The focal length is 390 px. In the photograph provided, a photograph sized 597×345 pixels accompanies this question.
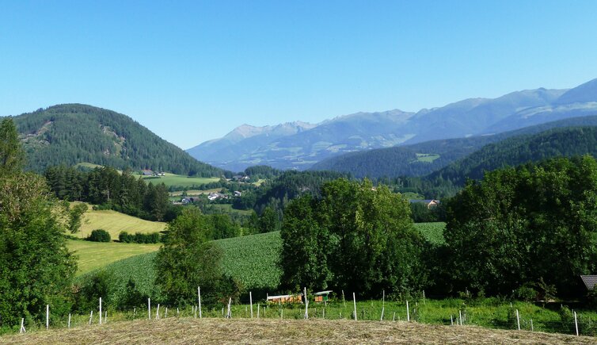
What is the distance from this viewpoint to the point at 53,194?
162 ft

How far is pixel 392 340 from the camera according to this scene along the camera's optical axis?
1620cm

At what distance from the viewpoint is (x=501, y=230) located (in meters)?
38.5

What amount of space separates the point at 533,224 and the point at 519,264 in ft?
13.9

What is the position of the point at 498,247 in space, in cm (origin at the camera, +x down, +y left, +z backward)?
(739, -1964, -3809)

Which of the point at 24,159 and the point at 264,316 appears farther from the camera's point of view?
the point at 24,159

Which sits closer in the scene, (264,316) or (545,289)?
(264,316)

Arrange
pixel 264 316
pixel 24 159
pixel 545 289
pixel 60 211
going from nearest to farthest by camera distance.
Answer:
pixel 264 316 → pixel 545 289 → pixel 60 211 → pixel 24 159

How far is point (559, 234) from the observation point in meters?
35.2

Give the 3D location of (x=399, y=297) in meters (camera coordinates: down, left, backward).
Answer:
(12.11, -9.84, -37.78)

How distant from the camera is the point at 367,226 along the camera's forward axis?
4081cm

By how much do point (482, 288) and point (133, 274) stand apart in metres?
54.0

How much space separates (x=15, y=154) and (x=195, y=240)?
37.6m

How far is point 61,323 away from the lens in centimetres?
2695

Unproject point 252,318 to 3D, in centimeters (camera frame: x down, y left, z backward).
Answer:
(902, 282, -2402)

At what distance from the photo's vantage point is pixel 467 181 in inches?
1645

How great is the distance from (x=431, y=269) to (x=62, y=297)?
112ft

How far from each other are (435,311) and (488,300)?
6486 mm

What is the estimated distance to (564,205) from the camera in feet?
121

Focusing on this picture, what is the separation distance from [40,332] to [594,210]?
44.1m

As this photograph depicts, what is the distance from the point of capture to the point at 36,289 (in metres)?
30.2

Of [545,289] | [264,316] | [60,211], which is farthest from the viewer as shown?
[60,211]

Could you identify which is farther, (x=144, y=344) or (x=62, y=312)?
(x=62, y=312)
